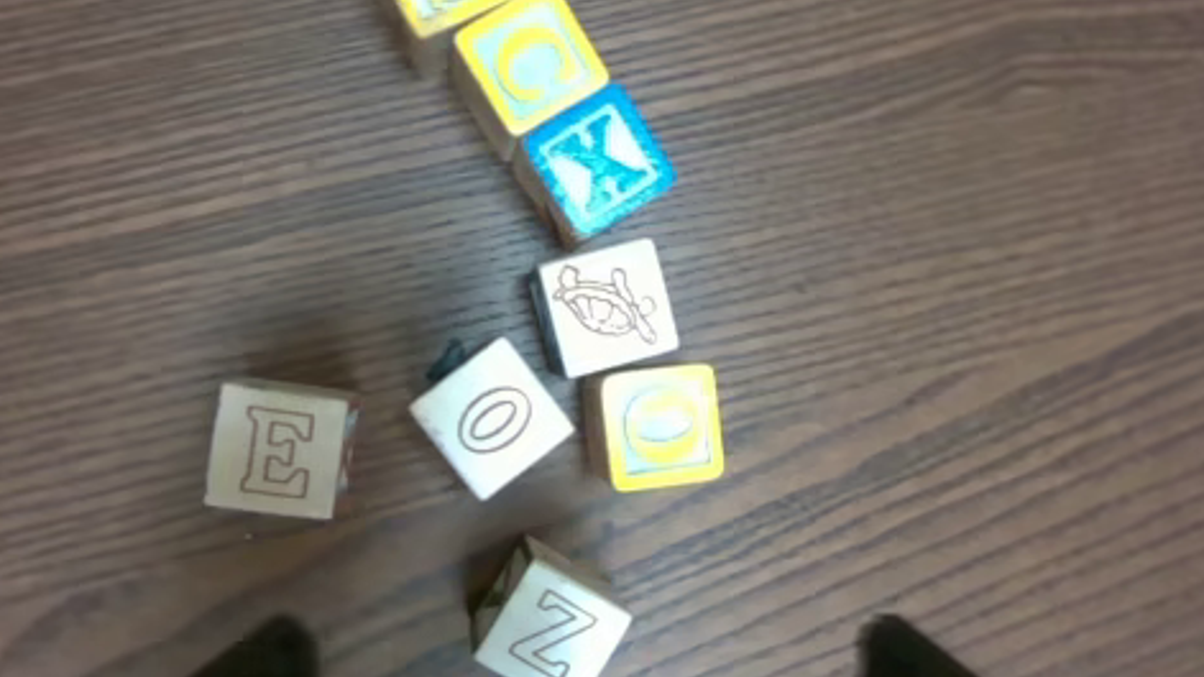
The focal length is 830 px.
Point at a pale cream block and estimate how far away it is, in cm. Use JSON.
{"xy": [282, 430], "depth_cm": 19.7}
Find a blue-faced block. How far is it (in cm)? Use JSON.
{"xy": [589, 164], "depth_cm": 20.6}
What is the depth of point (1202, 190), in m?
0.267
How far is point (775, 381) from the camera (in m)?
0.247
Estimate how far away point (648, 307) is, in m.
0.210
